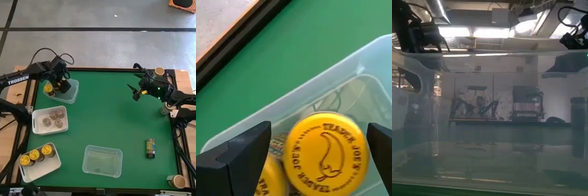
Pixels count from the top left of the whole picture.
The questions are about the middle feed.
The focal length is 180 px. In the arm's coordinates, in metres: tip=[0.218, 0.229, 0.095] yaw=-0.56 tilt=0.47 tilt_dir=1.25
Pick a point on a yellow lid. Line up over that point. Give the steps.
Yellow lid: pixel (326, 153)
Going straight down, the gripper lands at: (319, 130)
Offset right in the image ~ 0.004 m
Offset up in the image ~ -0.010 m
Image right, in the arm's axes = (cos(yaw), sin(yaw)) = (cos(-0.56), sin(-0.56)) = (0.847, -0.531)
Image up, in the arm's axes = (-sin(yaw), cos(yaw)) = (0.531, 0.847)
Move = offset right * image right + offset up * image up = 0.004 * (0.847, -0.531) + (-0.010) * (0.531, 0.847) = (-0.002, -0.011) m
Target = tip + move = (0.218, 0.229) + (-0.002, -0.011) = (0.216, 0.218) m
Distance to move = sqrt((-0.002)**2 + (-0.011)**2) = 0.011 m
Lined up to begin with (within 0.02 m)? 0.011 < 0.02, so yes
